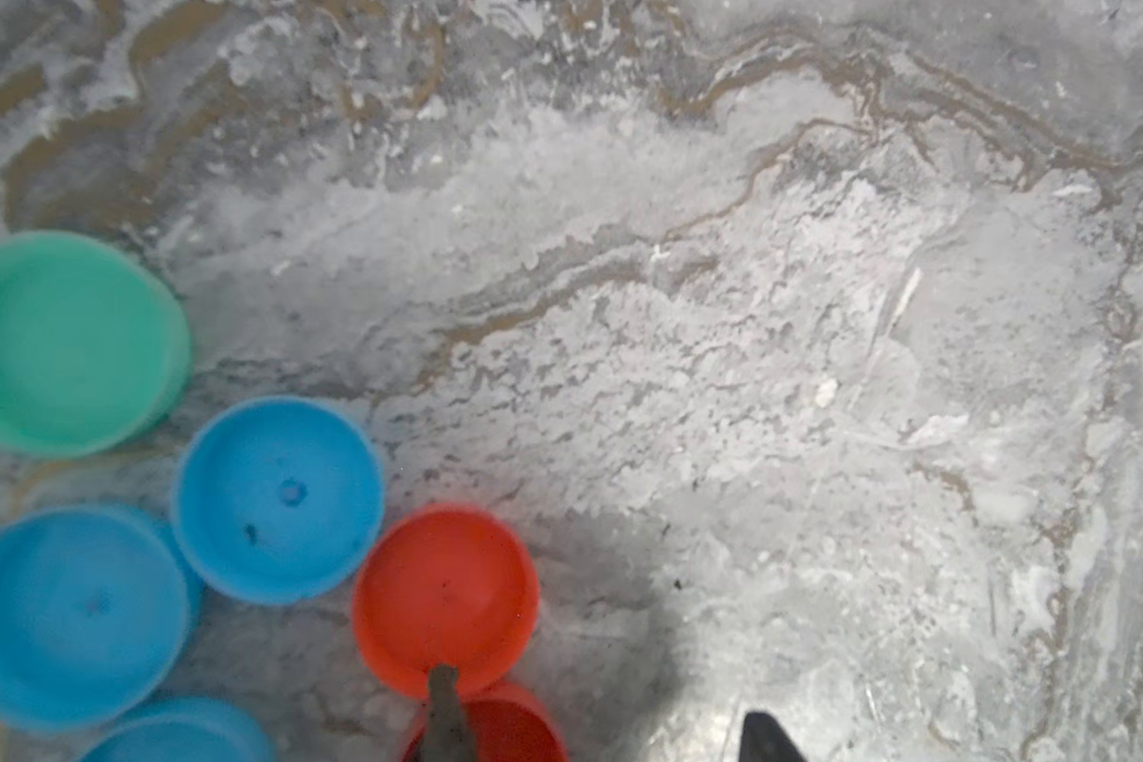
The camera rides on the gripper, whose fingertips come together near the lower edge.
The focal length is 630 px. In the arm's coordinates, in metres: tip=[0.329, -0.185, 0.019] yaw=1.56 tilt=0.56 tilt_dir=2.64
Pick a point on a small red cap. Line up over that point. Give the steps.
Small red cap: at (444, 604)
Spot straight below the gripper: (592, 720)
Gap right in the image ≈ -0.024 m
Gap up in the image ≈ 0.022 m
Image right, in the arm's axes = (cos(yaw), sin(yaw)) = (cos(1.56), sin(1.56)) = (0.011, 1.000)
Image up, in the arm's axes = (-sin(yaw), cos(yaw)) = (-1.000, 0.011)
Move = gap right × image right + gap up × image up = -0.024 × (0.011, 1.000) + 0.022 × (-1.000, 0.011) = (-0.022, -0.024) m
New position = tip + move = (0.329, -0.185) + (-0.022, -0.024) = (0.307, -0.209) m
Length of the move = √((-0.022)² + (-0.024)²) = 0.033 m
Lined up already (within 0.02 m)? 0.033 ≥ 0.02, so no
